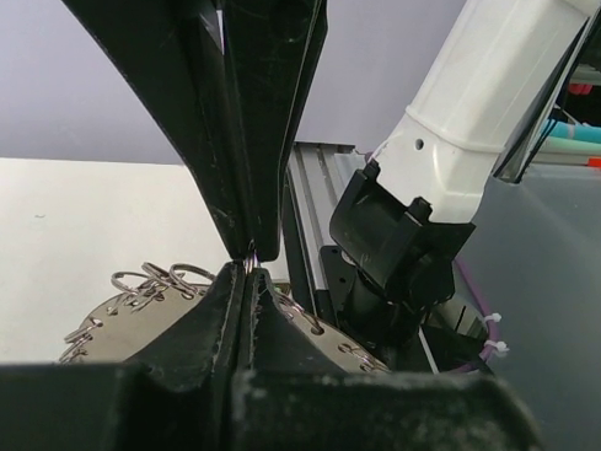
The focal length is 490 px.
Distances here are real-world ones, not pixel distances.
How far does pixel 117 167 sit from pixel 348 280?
304 mm

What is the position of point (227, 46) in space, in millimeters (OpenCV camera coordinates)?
(-14, -35, 93)

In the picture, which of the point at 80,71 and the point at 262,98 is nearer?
the point at 262,98

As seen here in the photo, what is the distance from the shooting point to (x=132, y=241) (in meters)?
0.465

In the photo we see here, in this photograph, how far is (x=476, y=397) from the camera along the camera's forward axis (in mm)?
33

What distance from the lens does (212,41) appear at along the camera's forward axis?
0.332 feet

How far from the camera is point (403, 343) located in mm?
399

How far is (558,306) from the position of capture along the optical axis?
1.600 feet

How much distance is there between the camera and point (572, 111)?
123.4 centimetres

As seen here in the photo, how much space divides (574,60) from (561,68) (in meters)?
0.022

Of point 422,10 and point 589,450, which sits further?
point 422,10

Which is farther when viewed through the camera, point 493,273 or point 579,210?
point 579,210

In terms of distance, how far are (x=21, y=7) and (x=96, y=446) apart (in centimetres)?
59.1

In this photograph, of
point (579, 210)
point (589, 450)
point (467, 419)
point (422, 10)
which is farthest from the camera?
point (579, 210)

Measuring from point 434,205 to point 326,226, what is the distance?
233mm

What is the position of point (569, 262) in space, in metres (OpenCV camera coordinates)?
(0.292, 0.040, 0.546)

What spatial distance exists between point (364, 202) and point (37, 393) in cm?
31.0

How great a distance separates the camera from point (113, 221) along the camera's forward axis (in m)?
0.484

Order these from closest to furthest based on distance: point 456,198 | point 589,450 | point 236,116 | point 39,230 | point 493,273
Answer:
point 236,116 < point 456,198 < point 589,450 < point 39,230 < point 493,273

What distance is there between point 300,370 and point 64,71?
22.49 inches

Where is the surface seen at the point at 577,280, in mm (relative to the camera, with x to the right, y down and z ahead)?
(287, 57, 523)

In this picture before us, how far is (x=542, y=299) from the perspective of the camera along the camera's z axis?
49.2 cm

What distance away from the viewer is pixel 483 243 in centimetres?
54.8
